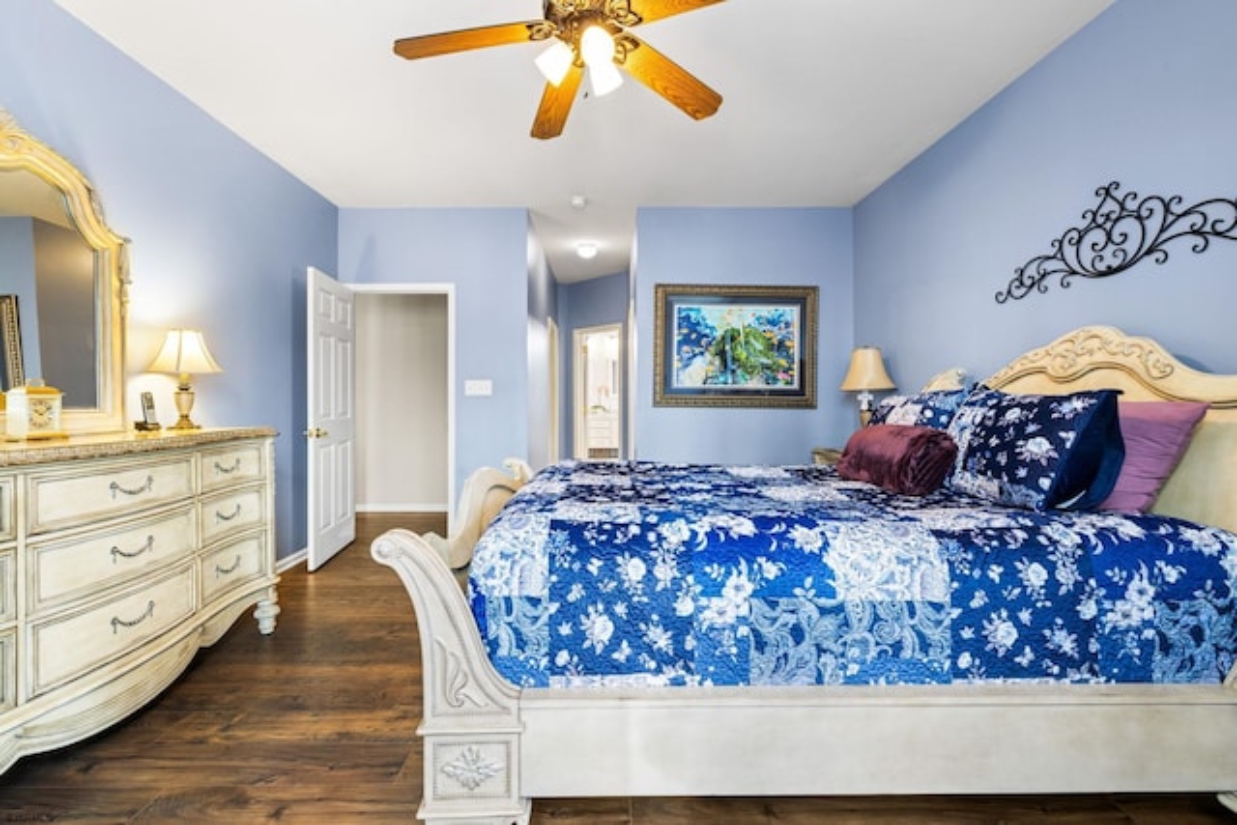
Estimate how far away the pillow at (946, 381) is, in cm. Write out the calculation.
Edges: (921, 388), (964, 384)
Real span ≈ 21.8 cm
Span in the image = sqrt((964 - 921)^2 + (388 - 384)^2) = 43 px
Focal length ≈ 570 px
Depth = focal length * real span / span in the image = 570 * 21.8 / 43 = 289.0 cm
